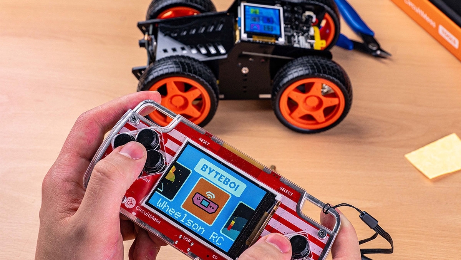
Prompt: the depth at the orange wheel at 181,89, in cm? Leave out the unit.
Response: 49.4

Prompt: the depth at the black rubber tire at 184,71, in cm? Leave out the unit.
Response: 46.3

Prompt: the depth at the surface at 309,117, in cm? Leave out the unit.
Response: 50.9

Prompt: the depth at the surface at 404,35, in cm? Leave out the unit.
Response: 57.8

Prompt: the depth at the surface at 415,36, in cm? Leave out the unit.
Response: 57.5

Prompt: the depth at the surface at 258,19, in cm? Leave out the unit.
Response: 50.0

